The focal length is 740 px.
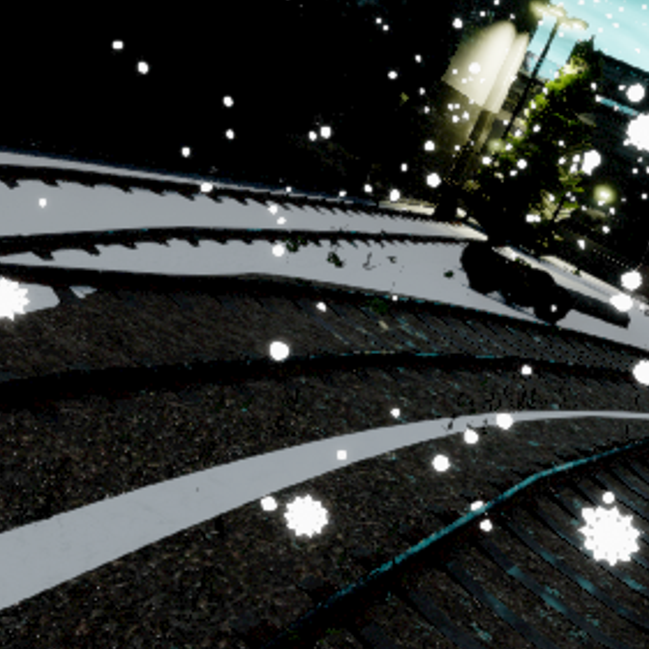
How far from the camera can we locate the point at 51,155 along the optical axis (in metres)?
14.3

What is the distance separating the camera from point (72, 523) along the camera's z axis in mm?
5437

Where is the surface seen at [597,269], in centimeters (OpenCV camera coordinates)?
(1361, -276, 3511)

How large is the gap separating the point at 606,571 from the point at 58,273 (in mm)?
6639

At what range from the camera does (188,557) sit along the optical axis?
17.9 feet

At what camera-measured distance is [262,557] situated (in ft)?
18.6

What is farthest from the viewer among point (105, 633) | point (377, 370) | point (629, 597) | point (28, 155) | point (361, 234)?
point (361, 234)

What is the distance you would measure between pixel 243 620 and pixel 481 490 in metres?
3.79

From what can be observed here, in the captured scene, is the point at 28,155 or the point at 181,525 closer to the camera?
the point at 181,525

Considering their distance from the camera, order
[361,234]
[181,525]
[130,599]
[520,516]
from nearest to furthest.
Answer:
[130,599] → [181,525] → [520,516] → [361,234]

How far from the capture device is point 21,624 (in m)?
4.48

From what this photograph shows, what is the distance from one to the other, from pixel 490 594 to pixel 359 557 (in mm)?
1250

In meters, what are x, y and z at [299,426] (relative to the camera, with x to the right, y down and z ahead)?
(-0.22, 1.06, 7.96)

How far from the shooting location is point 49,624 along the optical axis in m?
4.53

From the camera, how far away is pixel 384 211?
947 inches

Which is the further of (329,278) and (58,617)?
(329,278)

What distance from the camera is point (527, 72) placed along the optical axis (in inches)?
1401

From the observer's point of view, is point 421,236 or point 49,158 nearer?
point 49,158

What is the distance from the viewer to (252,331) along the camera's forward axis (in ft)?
32.0

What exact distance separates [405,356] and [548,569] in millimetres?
4172

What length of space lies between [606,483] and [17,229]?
26.4 ft

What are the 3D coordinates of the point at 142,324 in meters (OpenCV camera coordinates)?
(-1.97, -0.02, 8.61)

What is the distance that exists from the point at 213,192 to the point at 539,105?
69.5 feet
